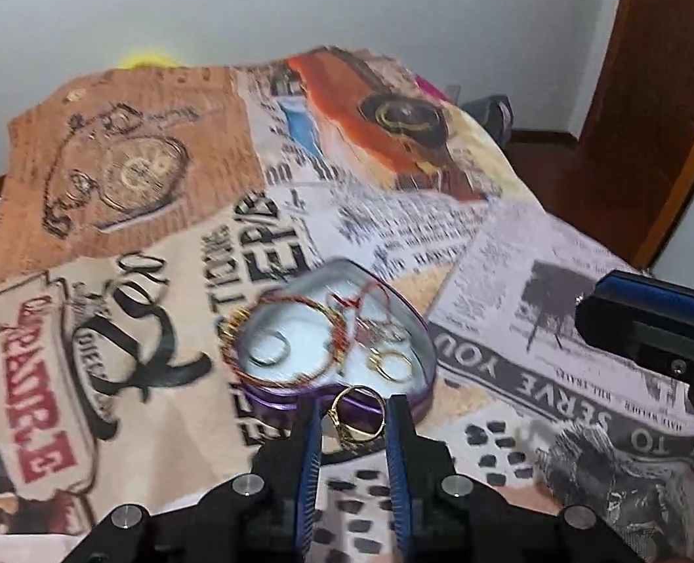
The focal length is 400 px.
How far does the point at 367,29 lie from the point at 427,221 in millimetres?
1301

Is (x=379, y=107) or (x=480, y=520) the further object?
(x=379, y=107)

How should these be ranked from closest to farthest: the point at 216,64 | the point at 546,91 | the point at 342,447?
the point at 342,447
the point at 216,64
the point at 546,91

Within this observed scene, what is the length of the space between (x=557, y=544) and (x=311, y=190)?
41.5 centimetres

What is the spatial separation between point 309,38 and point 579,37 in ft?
4.397

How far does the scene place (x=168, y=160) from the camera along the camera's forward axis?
0.480m

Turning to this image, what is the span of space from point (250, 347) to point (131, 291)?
14.0 centimetres

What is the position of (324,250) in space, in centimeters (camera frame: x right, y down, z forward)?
(-1.6, -2.2, 28.2)

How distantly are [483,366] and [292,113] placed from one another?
0.517 meters

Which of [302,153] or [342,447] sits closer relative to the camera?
[342,447]

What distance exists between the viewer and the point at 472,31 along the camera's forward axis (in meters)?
1.373

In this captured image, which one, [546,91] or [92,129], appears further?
[546,91]

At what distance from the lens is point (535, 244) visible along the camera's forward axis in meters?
0.314

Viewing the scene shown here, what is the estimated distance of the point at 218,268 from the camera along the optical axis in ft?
0.858

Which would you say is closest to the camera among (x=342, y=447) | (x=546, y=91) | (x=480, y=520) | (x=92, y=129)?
(x=480, y=520)

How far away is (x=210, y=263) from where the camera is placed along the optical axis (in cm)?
26.6

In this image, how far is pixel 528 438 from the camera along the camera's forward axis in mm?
187

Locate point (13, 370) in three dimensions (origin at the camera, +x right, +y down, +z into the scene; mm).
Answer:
(-225, 55, 196)

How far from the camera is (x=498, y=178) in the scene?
1.920ft

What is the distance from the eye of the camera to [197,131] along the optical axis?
1.662 feet

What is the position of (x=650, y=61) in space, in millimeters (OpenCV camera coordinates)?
(1367, -1040, 1240)

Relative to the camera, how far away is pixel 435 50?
4.609 feet

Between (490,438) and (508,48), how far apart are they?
5.976ft
